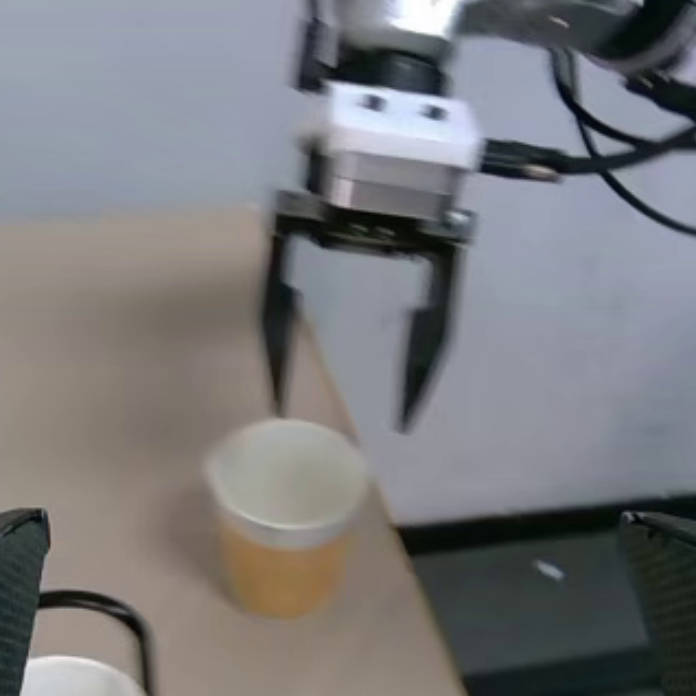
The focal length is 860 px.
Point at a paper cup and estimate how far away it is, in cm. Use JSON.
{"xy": [287, 480], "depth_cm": 44.0}
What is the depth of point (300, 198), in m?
0.34
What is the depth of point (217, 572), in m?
0.46
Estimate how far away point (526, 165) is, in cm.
33.3
